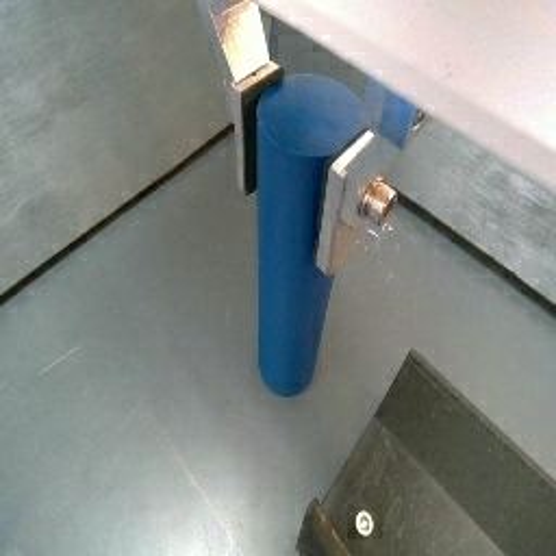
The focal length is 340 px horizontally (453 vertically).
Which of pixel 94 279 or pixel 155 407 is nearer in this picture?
pixel 155 407

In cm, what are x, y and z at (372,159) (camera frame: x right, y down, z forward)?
(3.4, -3.0, 11.3)

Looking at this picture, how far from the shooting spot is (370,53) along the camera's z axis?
74 millimetres

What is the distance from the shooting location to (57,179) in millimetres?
282

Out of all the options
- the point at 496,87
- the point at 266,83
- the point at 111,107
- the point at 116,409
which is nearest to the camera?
the point at 496,87

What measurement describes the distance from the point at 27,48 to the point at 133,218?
0.12 meters

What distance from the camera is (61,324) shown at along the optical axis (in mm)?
260

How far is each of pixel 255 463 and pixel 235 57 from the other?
0.562ft

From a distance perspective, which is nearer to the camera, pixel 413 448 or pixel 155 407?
pixel 413 448

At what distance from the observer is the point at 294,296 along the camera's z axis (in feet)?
0.57

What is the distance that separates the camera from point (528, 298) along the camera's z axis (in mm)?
268

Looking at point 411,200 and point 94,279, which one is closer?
point 94,279

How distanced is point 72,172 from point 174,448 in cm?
19.7

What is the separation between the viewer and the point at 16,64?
10.38 inches

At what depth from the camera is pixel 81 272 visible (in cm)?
28.3

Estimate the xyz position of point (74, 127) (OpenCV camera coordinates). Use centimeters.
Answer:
(-16.7, -9.8, 28.6)

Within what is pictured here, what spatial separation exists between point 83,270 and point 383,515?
26.2cm

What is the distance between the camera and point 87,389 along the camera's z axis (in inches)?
9.26

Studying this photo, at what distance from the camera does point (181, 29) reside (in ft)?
1.08

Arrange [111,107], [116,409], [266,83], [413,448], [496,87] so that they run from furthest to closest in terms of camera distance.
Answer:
[111,107]
[116,409]
[413,448]
[266,83]
[496,87]

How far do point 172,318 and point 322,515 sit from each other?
0.548ft

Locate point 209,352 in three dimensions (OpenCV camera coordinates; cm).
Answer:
(-4.5, 4.0, 24.8)

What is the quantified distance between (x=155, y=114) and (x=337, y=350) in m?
0.24
